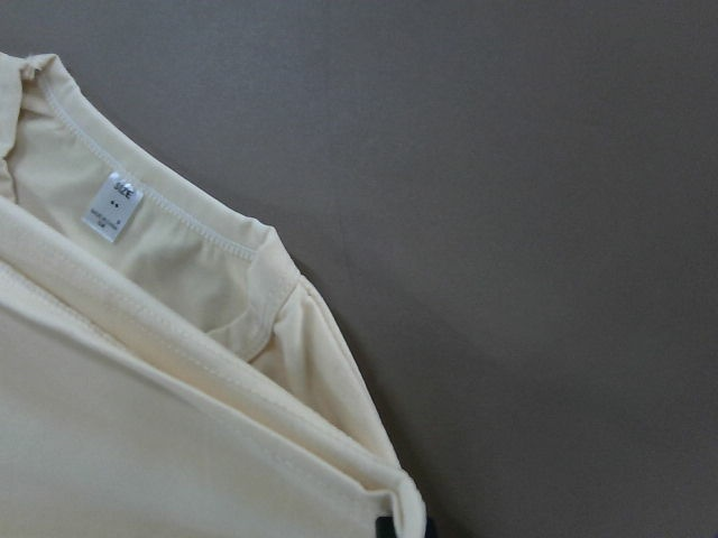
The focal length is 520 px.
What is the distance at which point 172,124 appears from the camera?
23.4 cm

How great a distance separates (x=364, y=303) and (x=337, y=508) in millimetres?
75

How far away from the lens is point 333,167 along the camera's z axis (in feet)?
0.707

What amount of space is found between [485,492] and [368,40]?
0.185m

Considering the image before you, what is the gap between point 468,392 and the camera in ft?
0.632

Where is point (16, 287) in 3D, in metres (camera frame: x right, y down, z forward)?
(-0.135, 0.008, 0.203)

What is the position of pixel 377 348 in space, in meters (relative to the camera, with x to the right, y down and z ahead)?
(0.007, 0.031, 0.202)

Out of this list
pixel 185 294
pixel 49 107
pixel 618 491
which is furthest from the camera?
pixel 49 107

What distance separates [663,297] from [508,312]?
5.3 cm

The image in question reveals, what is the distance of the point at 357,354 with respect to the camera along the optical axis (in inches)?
7.98

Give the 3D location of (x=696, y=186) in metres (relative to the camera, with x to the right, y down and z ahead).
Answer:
(0.121, -0.029, 0.186)

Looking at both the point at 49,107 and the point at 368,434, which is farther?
the point at 49,107

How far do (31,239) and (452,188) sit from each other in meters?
0.168

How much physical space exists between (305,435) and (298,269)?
0.228 feet

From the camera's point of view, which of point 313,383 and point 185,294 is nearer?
point 313,383

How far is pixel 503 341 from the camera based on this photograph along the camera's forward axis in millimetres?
193

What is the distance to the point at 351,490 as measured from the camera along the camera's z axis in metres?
0.161

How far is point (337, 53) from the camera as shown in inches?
8.75

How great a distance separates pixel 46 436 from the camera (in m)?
0.200

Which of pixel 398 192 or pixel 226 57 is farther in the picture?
pixel 226 57

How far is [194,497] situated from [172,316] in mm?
65

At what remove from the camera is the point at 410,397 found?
19.7cm

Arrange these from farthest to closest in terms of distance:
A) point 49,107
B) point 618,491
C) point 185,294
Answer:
point 49,107 → point 185,294 → point 618,491
